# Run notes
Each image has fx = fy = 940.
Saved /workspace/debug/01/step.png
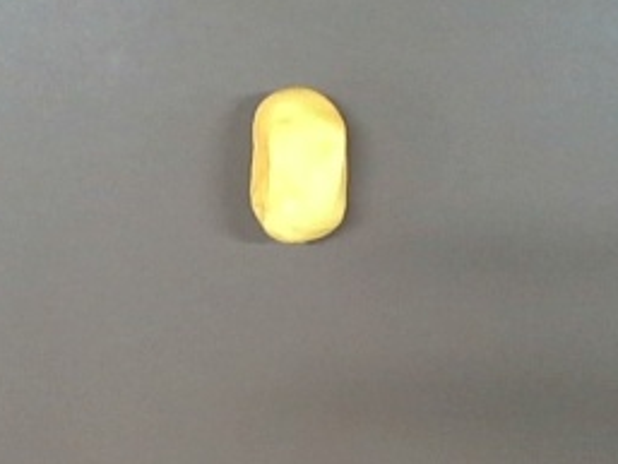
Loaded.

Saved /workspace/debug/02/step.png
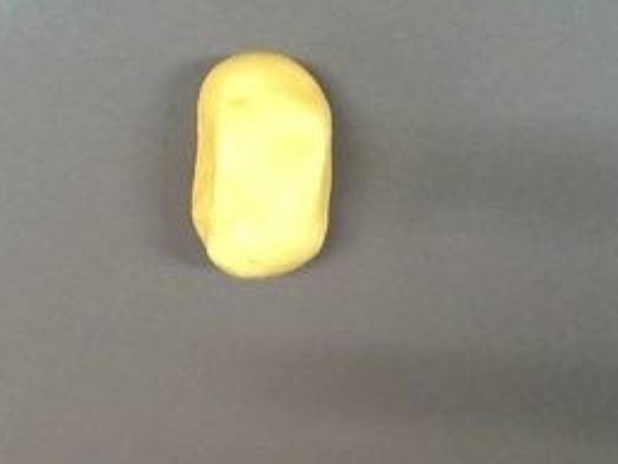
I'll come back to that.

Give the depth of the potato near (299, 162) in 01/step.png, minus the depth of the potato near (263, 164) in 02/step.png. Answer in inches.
7 inches
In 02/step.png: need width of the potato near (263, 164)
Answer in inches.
2 inches
